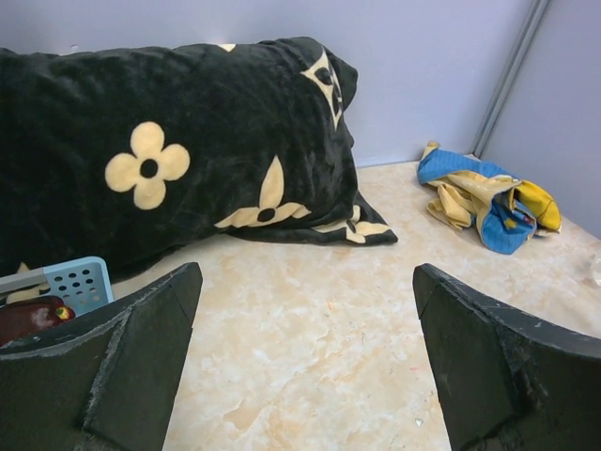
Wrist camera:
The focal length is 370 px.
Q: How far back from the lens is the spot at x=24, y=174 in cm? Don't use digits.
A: Forty-three centimetres.
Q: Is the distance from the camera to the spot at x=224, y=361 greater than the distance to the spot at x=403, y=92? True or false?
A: False.
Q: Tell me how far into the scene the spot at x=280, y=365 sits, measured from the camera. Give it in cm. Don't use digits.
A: Forty-six centimetres.
